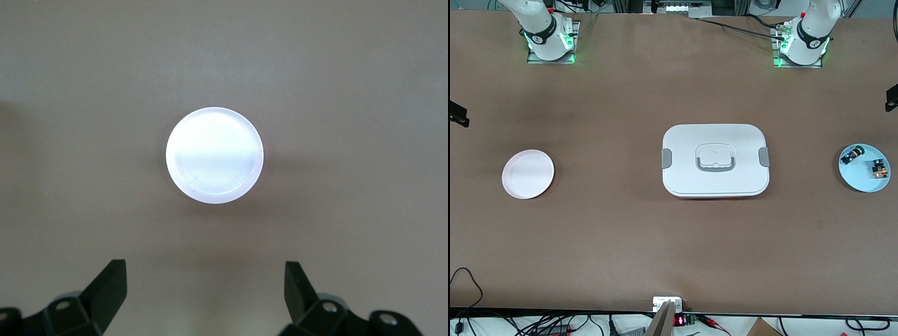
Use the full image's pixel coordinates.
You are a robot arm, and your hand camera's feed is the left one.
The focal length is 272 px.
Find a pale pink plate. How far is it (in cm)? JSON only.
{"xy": [213, 155], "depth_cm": 52.6}
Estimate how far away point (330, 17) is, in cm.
48.2
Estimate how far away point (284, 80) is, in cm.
50.3
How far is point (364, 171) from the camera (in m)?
0.533
